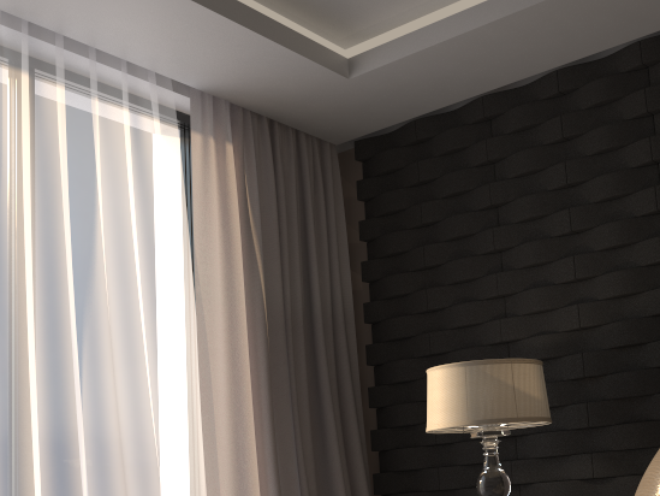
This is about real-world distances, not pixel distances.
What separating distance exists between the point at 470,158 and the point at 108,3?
1.68 meters

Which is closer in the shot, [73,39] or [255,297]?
[73,39]

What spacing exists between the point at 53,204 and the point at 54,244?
0.14m

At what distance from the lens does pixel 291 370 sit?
4651 mm

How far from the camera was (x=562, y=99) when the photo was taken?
4393 millimetres

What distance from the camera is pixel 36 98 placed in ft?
13.0

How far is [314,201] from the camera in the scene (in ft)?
16.8

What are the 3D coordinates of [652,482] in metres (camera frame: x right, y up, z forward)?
(0.84, -0.61, 2.66)

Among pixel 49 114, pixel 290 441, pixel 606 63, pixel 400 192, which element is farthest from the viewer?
pixel 400 192

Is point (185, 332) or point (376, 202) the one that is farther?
point (376, 202)

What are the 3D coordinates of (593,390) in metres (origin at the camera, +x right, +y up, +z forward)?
(1.04, -0.57, 4.10)

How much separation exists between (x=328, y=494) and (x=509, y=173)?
1.60 metres

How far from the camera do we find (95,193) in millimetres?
4036

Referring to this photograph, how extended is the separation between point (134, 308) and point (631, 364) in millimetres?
1894

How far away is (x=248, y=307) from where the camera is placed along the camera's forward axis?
454 cm

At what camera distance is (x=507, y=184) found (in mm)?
4514

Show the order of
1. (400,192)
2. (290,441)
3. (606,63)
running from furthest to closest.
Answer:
(400,192) > (290,441) > (606,63)

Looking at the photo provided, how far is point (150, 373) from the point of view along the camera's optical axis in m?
4.17

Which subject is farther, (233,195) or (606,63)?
(233,195)

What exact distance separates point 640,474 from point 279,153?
2.15 m

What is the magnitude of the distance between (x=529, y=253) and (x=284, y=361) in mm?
1149

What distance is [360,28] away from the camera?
443cm

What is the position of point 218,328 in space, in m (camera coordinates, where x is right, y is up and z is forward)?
(-0.44, -0.33, 4.40)
